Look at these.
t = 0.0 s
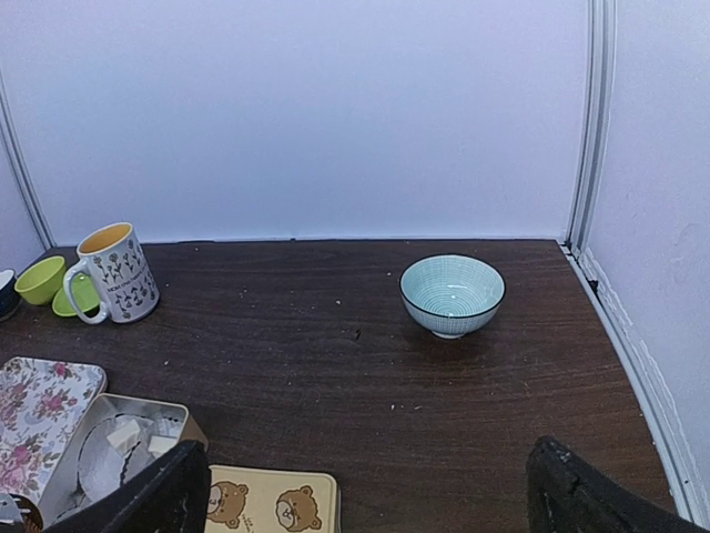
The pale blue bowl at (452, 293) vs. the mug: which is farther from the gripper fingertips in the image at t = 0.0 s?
mug
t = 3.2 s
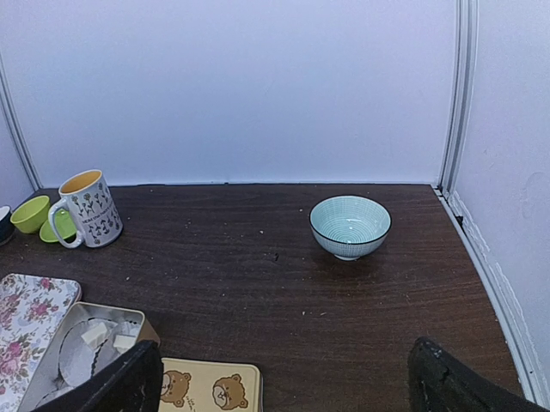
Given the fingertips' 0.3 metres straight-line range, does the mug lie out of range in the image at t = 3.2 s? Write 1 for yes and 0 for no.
1
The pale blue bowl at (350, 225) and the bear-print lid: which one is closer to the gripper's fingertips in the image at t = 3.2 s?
bear-print lid
